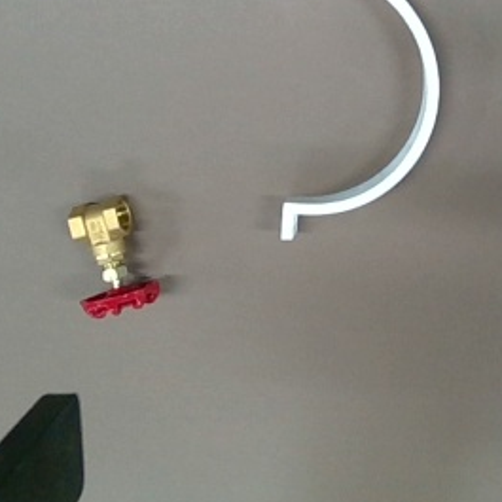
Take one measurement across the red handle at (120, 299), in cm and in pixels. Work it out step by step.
Physical span ~ 4.8 cm
Edge pixels: (84, 309), (158, 290)
Span in the image = sqrt((158 - 84)**2 + (309 - 290)**2) = 76 px
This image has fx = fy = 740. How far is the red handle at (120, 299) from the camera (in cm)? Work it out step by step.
Distance = focal length * physical span / span in the image = 740 * 4.8 / 76 = 46.7 cm
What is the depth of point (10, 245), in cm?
50.8
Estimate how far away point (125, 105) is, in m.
0.478
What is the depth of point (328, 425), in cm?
54.2
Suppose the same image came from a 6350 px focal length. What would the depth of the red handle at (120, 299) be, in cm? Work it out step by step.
Distance = focal length * physical span / span in the image = 6350 * 4.8 / 76 = 401.1 cm
